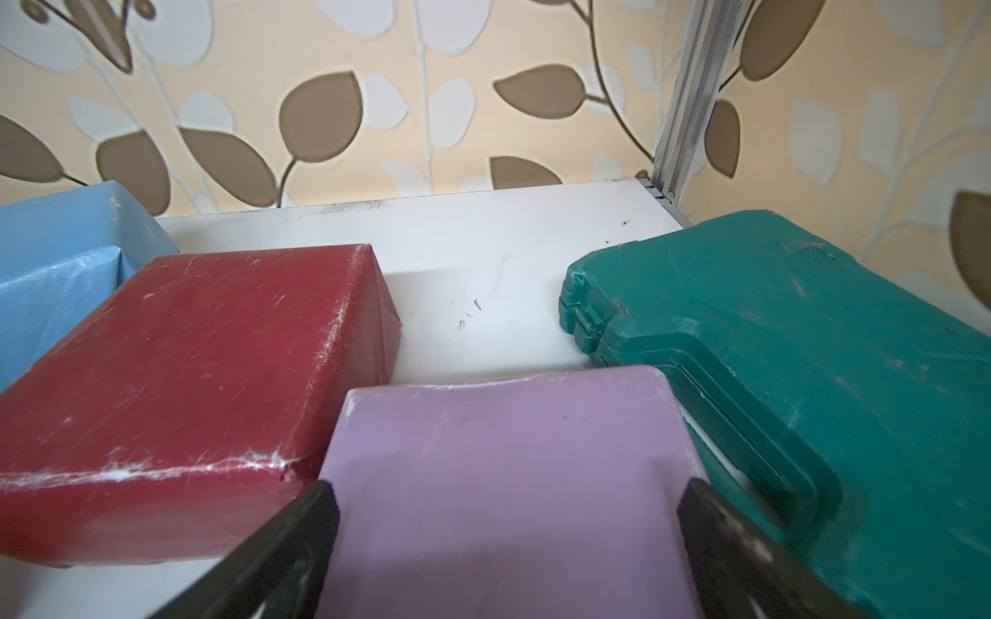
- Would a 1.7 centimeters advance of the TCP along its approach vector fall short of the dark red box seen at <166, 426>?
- yes
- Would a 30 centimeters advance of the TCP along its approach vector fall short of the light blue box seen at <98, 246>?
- no
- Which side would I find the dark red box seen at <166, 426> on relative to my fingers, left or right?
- left
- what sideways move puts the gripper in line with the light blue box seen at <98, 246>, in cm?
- left 26.3 centimeters
